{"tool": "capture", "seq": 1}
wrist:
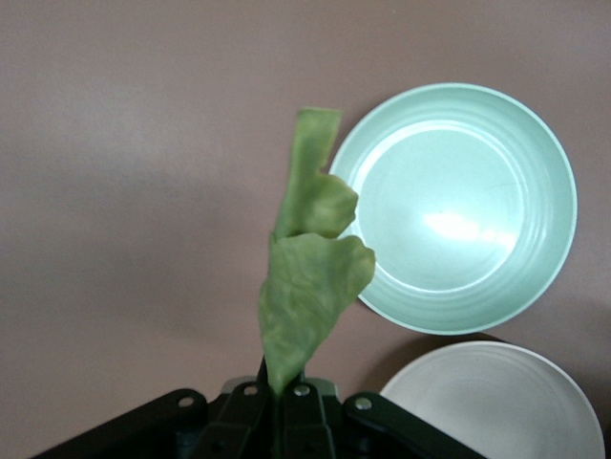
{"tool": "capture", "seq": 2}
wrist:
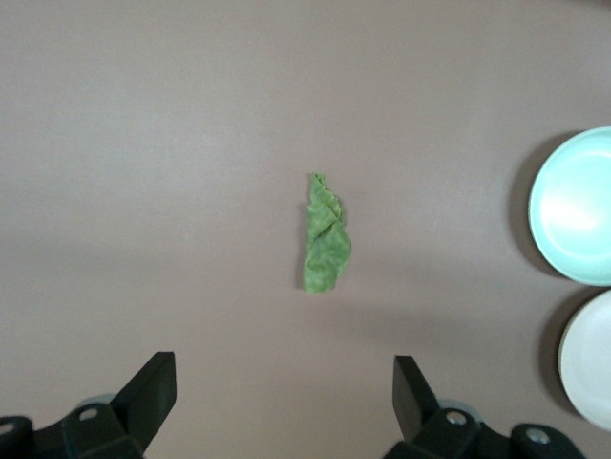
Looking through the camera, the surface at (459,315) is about 500 mm away.
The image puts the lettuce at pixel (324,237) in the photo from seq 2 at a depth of 473 mm.
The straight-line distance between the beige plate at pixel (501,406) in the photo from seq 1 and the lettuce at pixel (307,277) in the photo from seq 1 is 295 mm.
